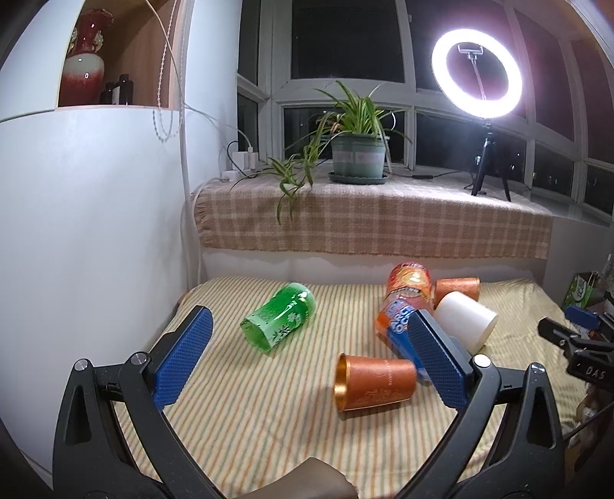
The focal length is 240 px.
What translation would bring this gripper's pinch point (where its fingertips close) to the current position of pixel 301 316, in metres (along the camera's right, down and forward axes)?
(-0.010, 0.078, 0.219)

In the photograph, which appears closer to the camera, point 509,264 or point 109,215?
point 109,215

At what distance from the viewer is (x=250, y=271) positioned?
1.752ft

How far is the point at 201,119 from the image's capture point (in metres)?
0.484

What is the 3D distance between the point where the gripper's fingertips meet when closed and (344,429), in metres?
0.192

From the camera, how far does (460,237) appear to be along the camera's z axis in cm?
43.6

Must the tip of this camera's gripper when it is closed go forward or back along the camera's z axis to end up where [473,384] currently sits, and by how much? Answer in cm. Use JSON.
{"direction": "back", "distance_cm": 7.6}

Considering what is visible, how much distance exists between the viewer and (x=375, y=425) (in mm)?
202

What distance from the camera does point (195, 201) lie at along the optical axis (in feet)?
1.566

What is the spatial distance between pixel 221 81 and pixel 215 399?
0.744 meters

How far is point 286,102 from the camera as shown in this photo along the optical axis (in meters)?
1.019

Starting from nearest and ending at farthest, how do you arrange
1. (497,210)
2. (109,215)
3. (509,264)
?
(109,215), (497,210), (509,264)

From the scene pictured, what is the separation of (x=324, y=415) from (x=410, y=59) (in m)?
1.386

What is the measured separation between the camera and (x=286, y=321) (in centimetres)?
32.5

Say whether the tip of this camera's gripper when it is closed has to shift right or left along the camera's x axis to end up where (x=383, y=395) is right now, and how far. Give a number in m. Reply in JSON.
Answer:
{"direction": "right", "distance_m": 0.079}

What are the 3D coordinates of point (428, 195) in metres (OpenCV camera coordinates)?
(0.243, -0.097, 0.428)

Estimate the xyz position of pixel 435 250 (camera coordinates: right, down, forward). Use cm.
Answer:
(27.3, 1.5, 45.5)

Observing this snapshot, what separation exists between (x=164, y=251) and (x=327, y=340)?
1.173 ft

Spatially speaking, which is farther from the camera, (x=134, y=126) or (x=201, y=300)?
(x=201, y=300)

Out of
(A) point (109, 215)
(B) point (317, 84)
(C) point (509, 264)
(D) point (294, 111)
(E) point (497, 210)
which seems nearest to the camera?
(A) point (109, 215)

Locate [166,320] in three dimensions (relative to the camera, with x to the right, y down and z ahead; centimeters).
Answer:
(-29.8, 16.3, 41.4)

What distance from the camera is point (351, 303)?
43.2 cm

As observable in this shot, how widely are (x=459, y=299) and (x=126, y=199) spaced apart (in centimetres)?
56.4

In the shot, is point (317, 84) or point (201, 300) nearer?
point (201, 300)

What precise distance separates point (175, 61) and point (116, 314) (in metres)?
0.507

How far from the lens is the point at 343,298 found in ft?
1.462

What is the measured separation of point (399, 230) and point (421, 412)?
34.0 centimetres
